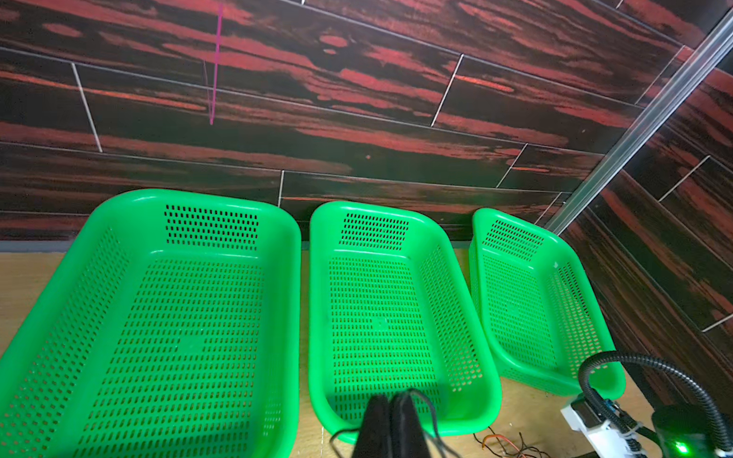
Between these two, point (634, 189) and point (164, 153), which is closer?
point (164, 153)

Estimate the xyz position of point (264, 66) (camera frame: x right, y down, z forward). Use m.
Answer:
(-0.125, -0.189, 0.408)

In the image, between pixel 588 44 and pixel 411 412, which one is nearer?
pixel 411 412

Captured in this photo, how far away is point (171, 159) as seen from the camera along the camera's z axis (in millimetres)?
472

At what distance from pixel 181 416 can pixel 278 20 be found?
45.2 centimetres

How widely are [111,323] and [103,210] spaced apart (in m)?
0.141

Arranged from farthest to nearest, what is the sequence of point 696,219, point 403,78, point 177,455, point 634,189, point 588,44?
point 634,189 > point 696,219 > point 588,44 > point 403,78 > point 177,455

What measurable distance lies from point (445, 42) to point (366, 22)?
11.5 cm

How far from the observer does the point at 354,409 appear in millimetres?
449

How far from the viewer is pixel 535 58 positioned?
0.484 meters

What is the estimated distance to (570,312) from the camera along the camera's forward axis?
642 millimetres

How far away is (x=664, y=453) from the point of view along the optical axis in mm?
305

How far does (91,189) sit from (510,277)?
78.7cm

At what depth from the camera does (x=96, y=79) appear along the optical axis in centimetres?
38.6

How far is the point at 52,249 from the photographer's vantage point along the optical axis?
508 mm

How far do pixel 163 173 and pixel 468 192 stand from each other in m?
0.550

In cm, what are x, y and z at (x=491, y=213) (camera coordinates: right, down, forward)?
(29.2, -3.2, 71.7)

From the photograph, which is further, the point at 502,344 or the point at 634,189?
the point at 634,189

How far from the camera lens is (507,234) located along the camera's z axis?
2.435ft

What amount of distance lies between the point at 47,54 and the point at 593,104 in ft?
2.651

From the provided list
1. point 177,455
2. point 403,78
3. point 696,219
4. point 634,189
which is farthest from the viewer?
point 634,189

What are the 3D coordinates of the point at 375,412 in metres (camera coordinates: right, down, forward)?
(0.003, 0.045, 0.083)

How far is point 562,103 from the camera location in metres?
0.564
